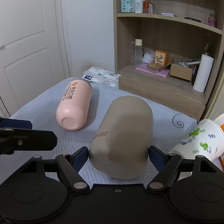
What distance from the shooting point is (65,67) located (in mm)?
1364

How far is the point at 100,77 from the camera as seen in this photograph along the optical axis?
2.958ft

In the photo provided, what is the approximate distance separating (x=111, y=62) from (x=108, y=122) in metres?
1.070

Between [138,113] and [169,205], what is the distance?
0.399ft

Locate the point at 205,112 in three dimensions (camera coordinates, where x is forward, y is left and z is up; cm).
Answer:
(45.7, -41.1, 0.4)

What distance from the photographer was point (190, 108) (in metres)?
0.497

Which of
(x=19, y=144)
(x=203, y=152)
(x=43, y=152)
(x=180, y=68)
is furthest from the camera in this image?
(x=180, y=68)

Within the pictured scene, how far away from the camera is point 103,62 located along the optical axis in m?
1.159

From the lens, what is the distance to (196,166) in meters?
0.064

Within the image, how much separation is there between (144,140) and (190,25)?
1.695 ft

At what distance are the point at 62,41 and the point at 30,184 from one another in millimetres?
1471

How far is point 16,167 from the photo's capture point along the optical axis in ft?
0.578

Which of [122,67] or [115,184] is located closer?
[115,184]

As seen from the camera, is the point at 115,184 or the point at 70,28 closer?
the point at 115,184

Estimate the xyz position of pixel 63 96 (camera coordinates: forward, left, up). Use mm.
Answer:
(240, 96, 31)

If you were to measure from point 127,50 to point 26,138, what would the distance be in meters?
0.697

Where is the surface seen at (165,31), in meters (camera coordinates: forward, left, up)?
(0.615, -0.318, 0.494)

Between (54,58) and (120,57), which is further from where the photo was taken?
(54,58)

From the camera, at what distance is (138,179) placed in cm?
16.7

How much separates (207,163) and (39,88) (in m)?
1.443

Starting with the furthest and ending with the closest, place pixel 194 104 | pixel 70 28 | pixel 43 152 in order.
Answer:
pixel 70 28 → pixel 194 104 → pixel 43 152

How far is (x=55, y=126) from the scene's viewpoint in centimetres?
25.8

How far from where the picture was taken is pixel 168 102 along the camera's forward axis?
1.839ft
